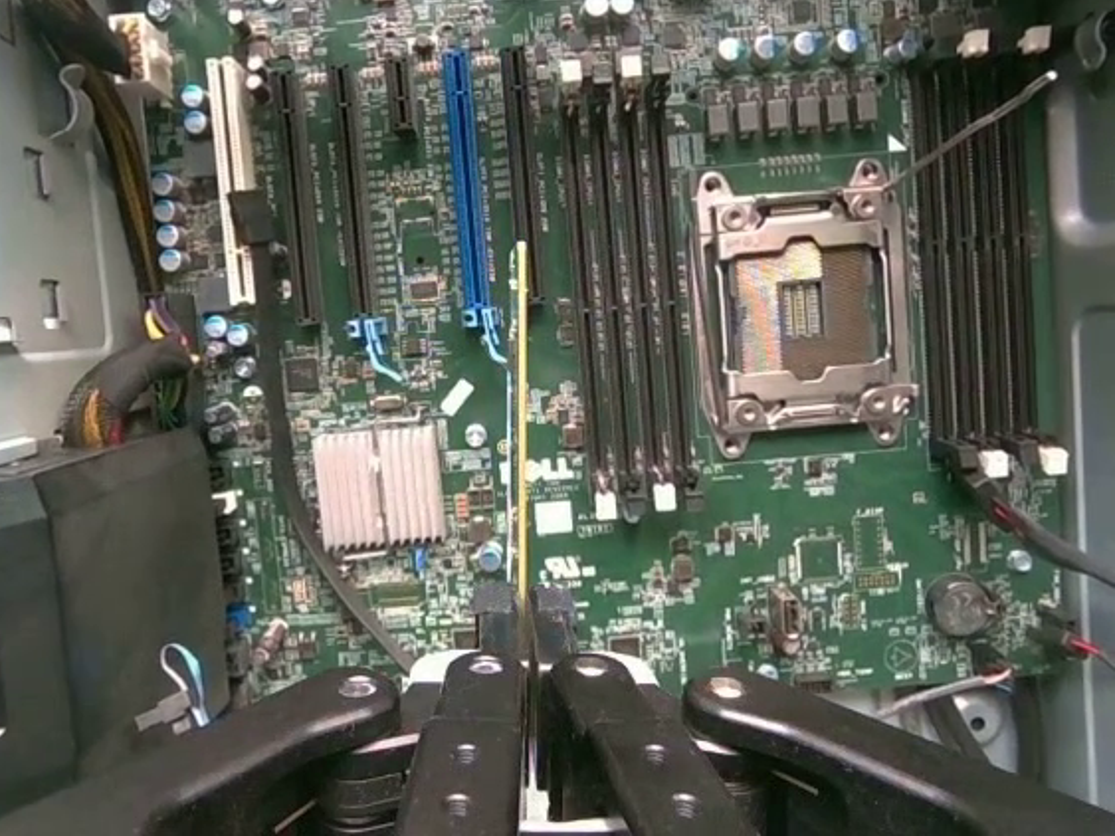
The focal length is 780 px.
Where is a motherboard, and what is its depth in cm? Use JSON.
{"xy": [632, 127], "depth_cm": 27.6}
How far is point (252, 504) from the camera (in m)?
0.291
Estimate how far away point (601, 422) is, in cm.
28.2
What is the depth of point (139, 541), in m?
0.213
